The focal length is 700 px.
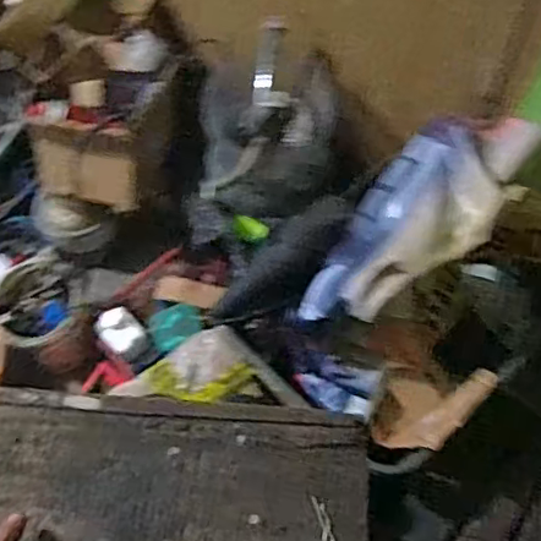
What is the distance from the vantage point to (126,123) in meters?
1.298

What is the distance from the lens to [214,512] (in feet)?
2.014

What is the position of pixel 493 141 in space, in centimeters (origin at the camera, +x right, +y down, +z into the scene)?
(35.3, -20.4, 109.3)

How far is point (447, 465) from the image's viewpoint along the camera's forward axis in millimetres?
1211

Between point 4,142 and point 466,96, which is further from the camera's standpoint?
point 4,142

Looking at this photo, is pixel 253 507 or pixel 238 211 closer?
pixel 253 507

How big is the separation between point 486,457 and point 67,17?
1.242 meters

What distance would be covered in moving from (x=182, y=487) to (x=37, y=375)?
0.842 meters

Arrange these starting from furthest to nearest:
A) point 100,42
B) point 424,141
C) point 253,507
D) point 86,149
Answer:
point 100,42, point 86,149, point 424,141, point 253,507

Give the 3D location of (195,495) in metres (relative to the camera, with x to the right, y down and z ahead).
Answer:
(-0.067, 0.198, 0.620)

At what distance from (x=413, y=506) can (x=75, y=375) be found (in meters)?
0.713

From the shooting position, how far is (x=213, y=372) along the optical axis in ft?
3.743

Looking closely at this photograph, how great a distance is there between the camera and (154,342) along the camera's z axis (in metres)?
1.443

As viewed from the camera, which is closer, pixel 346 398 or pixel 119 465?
pixel 119 465

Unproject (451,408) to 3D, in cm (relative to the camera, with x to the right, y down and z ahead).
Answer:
(28.6, 21.8, 110.8)

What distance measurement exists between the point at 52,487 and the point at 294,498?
0.214 m

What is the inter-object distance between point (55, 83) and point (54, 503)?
3.025ft

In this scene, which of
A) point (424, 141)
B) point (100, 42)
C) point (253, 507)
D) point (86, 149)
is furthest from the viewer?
point (100, 42)

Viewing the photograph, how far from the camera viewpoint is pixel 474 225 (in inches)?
41.22

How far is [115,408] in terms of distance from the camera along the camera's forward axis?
64.8 cm

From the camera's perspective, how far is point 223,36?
1.466 m

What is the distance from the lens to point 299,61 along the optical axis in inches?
52.40

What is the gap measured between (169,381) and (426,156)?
1.806ft
